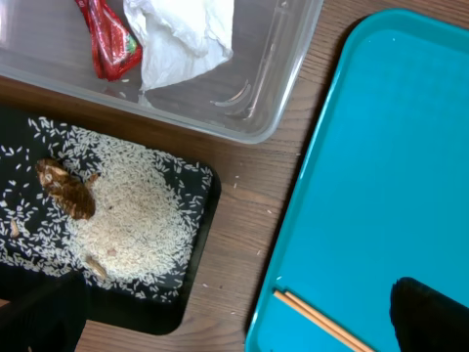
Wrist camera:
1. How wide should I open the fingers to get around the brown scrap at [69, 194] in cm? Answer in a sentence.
A grasp on the brown scrap at [69, 194] requires a jaw opening of about 2.8 centimetres.
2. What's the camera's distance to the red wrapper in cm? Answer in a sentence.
The camera is separated from the red wrapper by 27.6 centimetres.
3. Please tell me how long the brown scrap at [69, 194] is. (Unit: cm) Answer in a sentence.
Tip to tip, the brown scrap at [69, 194] measures about 7.4 centimetres.
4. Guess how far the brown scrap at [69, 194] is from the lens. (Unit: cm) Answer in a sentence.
The brown scrap at [69, 194] appears at a camera distance of 30.4 centimetres.
